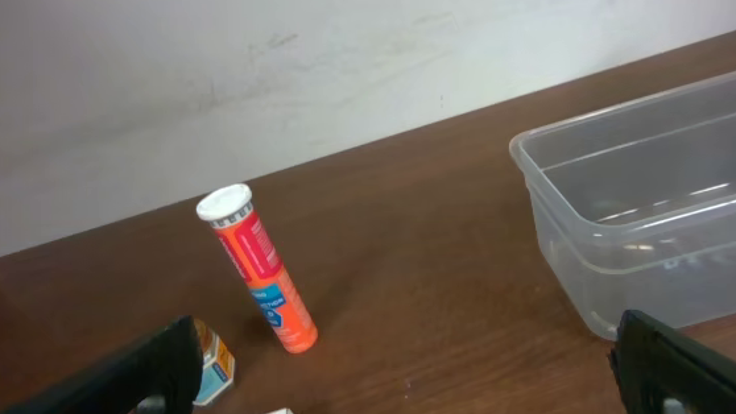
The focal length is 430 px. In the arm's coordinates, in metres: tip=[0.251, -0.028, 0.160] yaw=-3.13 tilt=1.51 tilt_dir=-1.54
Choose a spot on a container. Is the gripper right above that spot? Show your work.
Container: at (678, 178)
Spot straight below the gripper: below the picture
Gap right in the picture ≈ 0.189 m
Gap up in the picture ≈ 0.239 m
Picture right, in the arm's axes = (cos(yaw), sin(yaw)) = (cos(-3.13), sin(-3.13)) = (-1.000, -0.012)
Picture up, in the arm's axes = (-sin(yaw), cos(yaw)) = (0.012, -1.000)
Move = gap right · picture right + gap up · picture up = 0.189 · (-1.000, -0.012) + 0.239 · (0.012, -1.000) = (-0.186, -0.241) m
Target = tip + move = (0.251, -0.028) + (-0.186, -0.241) = (0.065, -0.269) m
Distance to move = √((-0.186)² + (-0.241)²) = 0.304 m
Lined up (within 0.02 m)? 0.304 ≥ 0.02, so no
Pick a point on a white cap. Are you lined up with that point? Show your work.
White cap: at (230, 198)
Spot straight below the gripper: below the picture
Gap right in the picture ≈ -0.123 m
Gap up in the picture ≈ 0.157 m
Picture right, in the arm's axes = (cos(yaw), sin(yaw)) = (cos(-3.13), sin(-3.13)) = (-1.000, -0.012)
Picture up, in the arm's axes = (-sin(yaw), cos(yaw)) = (0.012, -1.000)
Move = gap right · picture right + gap up · picture up = -0.123 · (-1.000, -0.012) + 0.157 · (0.012, -1.000) = (0.125, -0.156) m
Target = tip + move = (0.251, -0.028) + (0.125, -0.156) = (0.376, -0.184) m
Distance to move = √(0.125² + (-0.156)²) = 0.200 m
Lined up (within 0.02 m)? 0.200 ≥ 0.02, so no
